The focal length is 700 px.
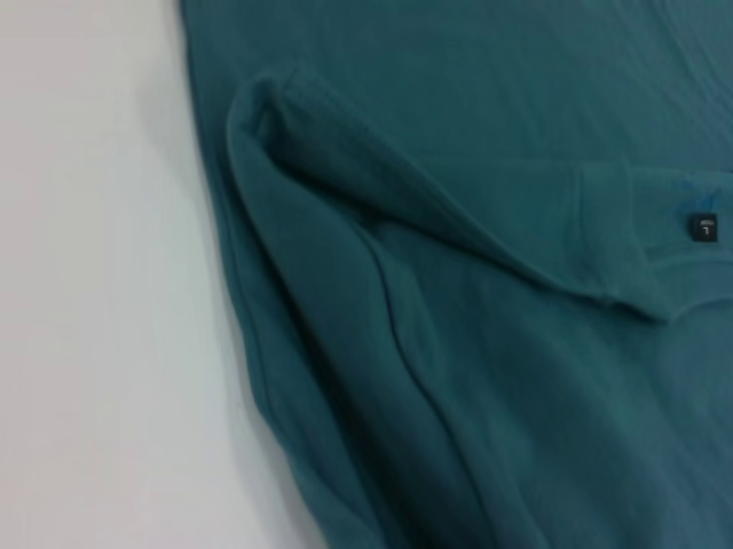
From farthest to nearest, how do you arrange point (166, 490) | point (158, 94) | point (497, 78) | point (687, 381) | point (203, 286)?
point (497, 78)
point (687, 381)
point (158, 94)
point (203, 286)
point (166, 490)

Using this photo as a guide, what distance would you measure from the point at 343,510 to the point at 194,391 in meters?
0.052

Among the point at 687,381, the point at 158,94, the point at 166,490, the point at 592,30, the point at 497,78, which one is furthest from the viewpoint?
the point at 592,30

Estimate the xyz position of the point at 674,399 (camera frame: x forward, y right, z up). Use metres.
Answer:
(0.275, 0.123, -0.047)

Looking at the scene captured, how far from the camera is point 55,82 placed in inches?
8.95

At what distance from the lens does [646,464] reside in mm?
239

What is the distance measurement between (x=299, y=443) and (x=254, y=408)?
0.016 m

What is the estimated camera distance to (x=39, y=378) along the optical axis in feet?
0.580

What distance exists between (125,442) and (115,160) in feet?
0.302

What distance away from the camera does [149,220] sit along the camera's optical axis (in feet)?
0.707

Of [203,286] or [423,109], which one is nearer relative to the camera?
[203,286]

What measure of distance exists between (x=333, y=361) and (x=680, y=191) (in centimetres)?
23.7

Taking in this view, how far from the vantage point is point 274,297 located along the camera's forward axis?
218 mm

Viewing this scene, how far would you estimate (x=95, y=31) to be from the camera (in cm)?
24.7

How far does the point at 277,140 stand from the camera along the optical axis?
24.4cm

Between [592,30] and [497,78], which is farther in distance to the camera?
[592,30]

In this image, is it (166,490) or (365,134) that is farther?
(365,134)

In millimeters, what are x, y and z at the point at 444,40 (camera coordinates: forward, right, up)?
(344, 42, 117)

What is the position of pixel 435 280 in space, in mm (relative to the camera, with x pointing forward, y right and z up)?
(250, 27, -1)

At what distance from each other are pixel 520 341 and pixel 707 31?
381mm

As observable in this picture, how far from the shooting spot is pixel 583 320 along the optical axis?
0.904ft

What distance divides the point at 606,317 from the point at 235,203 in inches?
6.11

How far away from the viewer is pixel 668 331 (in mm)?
296
